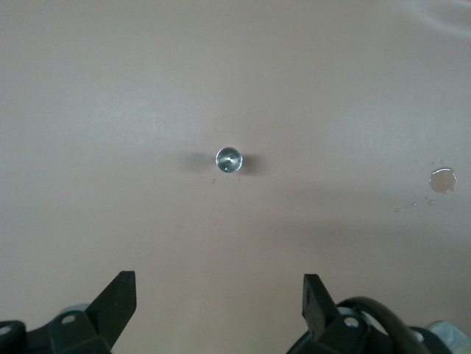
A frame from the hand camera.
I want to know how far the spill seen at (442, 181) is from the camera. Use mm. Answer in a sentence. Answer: The spill seen at (442, 181) is at a depth of 644 millimeters.
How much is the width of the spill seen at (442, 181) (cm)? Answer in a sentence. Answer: The true width of the spill seen at (442, 181) is 5.8 centimeters.
